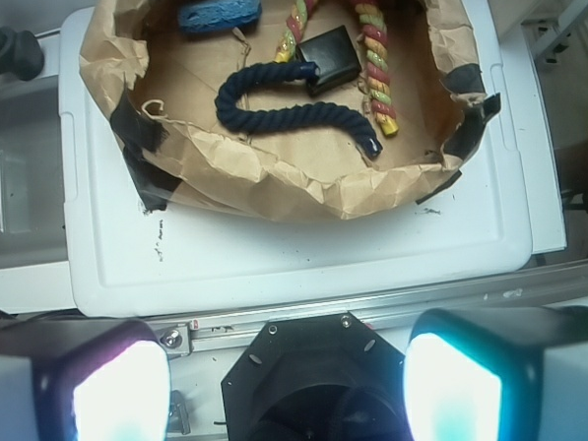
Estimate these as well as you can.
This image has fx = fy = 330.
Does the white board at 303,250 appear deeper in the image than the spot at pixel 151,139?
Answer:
Yes.
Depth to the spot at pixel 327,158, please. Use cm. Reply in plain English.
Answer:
The spot at pixel 327,158 is at a depth of 28.6 cm.
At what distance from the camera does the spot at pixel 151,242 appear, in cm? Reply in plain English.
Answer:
From the lens, the spot at pixel 151,242 is about 27.6 cm away.
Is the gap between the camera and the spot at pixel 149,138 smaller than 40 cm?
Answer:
Yes.
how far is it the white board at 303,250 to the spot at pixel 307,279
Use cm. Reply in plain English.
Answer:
Between the white board at 303,250 and the spot at pixel 307,279, the distance is 2.4 cm.
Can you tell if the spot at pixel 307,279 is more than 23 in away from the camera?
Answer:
No.
